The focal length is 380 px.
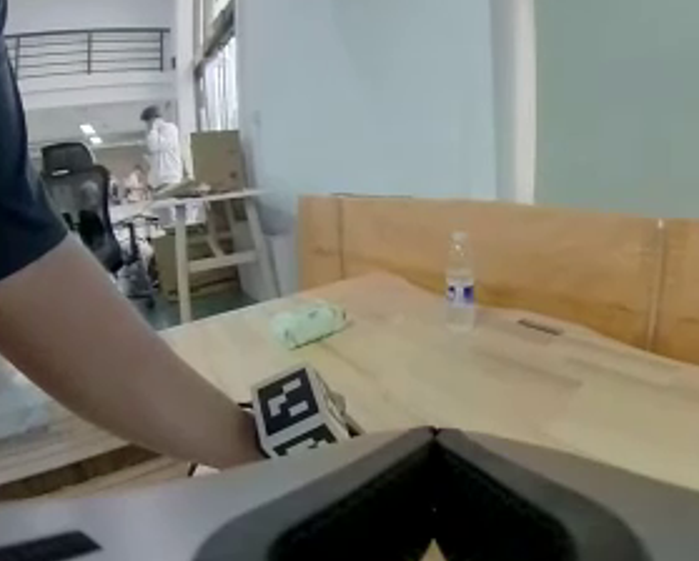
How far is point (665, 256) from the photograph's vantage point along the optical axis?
58.3cm

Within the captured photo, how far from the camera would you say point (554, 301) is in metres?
0.829

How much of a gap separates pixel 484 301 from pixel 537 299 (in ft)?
0.575

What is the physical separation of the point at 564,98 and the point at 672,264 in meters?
0.597

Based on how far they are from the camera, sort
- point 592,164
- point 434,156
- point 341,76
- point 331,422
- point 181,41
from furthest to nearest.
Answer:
point 181,41 → point 341,76 → point 434,156 → point 592,164 → point 331,422

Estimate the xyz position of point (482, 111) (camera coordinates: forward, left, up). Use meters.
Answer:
(0.952, -0.358, 0.479)

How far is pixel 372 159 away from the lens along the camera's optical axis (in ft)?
4.802

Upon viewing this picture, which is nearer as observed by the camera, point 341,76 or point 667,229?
point 667,229

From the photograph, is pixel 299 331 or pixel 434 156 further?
pixel 434 156

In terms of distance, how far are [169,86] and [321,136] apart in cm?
565.0

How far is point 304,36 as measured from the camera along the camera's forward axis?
5.833 ft

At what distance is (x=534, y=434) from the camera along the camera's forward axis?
48.2cm

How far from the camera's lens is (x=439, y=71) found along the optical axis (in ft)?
3.478

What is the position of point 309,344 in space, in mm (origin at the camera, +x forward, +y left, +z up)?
(893, 94, -147)

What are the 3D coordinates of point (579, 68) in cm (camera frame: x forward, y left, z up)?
(82.6, -61.9, 59.8)

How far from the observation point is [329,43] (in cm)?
158.8

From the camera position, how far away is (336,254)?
5.613 feet

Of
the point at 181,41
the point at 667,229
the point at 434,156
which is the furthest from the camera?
the point at 181,41

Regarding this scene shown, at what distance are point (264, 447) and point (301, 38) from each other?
6.680ft

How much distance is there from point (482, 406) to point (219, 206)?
9.151 feet

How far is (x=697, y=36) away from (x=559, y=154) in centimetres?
49.9

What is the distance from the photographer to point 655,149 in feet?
2.356
